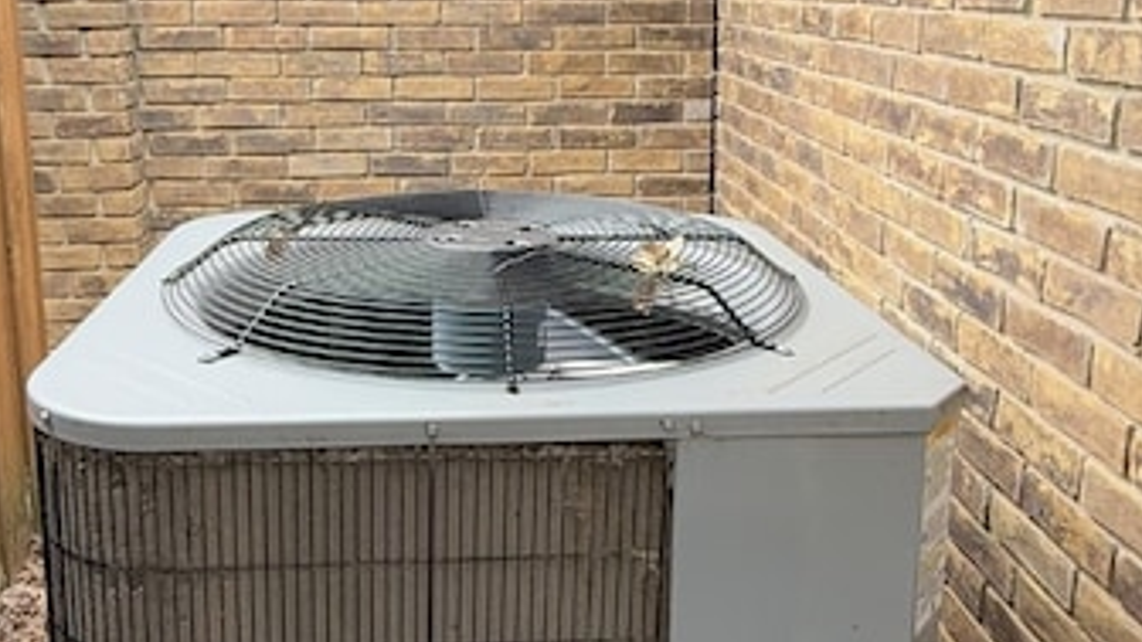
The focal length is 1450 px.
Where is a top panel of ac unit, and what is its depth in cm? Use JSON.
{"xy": [463, 351], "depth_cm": 128.2}
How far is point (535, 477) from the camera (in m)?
1.20
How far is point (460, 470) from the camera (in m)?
1.19
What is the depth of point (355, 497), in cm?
118.6
